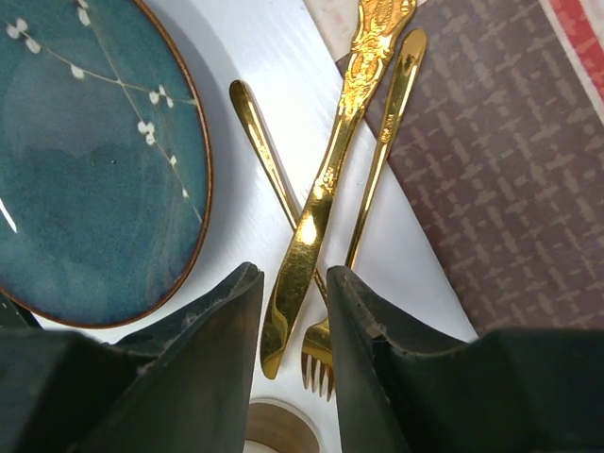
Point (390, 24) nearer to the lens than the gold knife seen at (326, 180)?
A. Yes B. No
A
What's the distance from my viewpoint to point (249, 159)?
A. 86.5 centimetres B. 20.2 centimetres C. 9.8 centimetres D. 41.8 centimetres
B
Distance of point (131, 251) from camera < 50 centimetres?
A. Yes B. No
A
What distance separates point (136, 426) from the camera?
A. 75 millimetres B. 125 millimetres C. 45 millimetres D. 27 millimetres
C
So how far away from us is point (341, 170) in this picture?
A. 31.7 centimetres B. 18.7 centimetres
B
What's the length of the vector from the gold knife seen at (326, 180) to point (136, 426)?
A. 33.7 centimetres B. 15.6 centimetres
B
